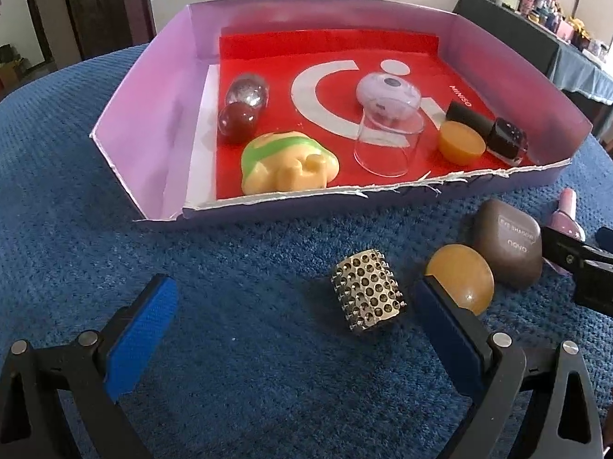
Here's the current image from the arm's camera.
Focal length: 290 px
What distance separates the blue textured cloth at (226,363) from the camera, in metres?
roughly 0.10 m
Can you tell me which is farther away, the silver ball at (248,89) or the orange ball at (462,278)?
the silver ball
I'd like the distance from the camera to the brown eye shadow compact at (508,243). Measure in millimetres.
roughly 118 mm
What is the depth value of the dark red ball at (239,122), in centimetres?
roughly 17 cm
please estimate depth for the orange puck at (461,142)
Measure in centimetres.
roughly 17 cm
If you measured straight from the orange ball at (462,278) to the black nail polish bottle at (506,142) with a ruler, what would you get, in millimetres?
roughly 133 mm
